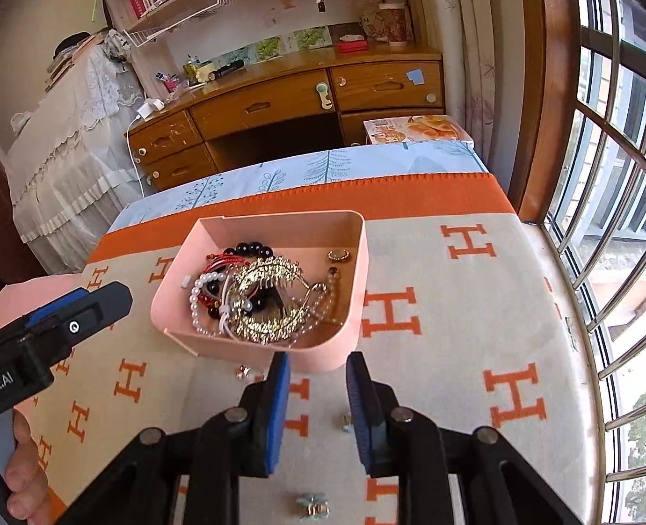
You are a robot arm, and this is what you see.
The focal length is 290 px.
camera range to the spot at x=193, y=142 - 92 centimetres
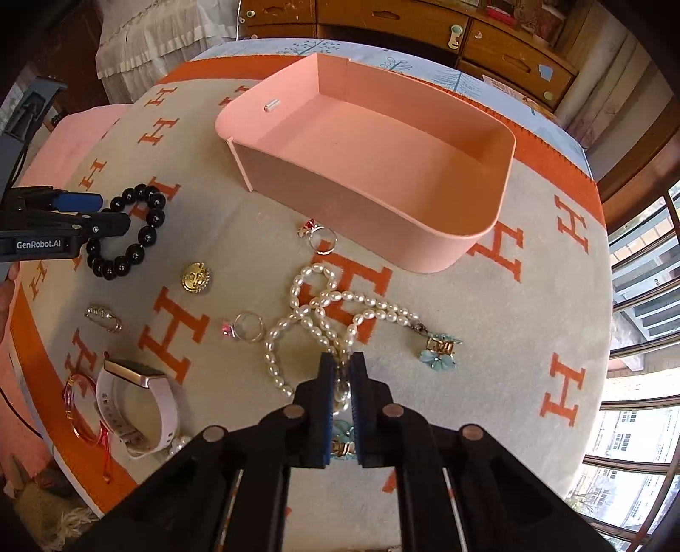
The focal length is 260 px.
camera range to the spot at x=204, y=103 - 20 centimetres
